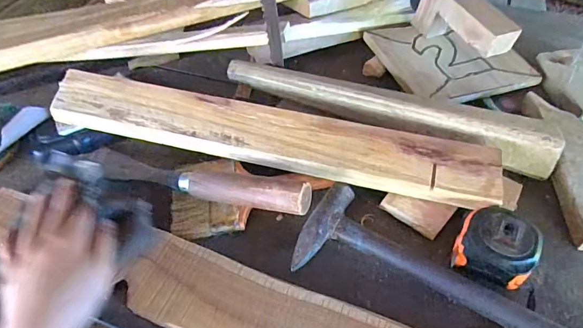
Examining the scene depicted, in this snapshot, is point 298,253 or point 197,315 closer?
point 197,315

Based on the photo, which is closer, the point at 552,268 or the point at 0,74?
the point at 552,268

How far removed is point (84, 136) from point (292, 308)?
0.994 feet

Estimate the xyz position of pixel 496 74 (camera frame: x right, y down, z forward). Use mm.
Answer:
(256, -111, 511)

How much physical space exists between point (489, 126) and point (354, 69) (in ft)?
0.671

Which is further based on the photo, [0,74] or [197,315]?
[0,74]

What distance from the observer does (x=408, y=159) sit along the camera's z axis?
0.389 meters

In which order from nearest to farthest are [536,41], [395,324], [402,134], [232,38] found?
[395,324] → [402,134] → [232,38] → [536,41]

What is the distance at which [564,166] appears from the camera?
1.337 ft

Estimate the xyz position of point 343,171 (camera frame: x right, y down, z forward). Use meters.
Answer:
(0.050, 0.007, 0.391)

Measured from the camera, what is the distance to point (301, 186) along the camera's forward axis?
0.352m

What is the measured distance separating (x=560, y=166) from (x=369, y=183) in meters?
0.197

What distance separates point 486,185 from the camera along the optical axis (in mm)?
370

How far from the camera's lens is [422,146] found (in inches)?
15.57

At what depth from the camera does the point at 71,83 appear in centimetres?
46.6

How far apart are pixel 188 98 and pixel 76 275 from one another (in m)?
0.206

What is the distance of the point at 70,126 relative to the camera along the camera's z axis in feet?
1.499

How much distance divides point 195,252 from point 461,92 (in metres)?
0.355

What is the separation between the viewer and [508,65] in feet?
1.727

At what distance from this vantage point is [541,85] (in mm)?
521

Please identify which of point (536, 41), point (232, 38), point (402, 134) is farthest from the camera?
point (536, 41)

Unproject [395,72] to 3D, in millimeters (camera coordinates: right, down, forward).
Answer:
(128, -112, 504)

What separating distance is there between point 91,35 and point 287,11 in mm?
260
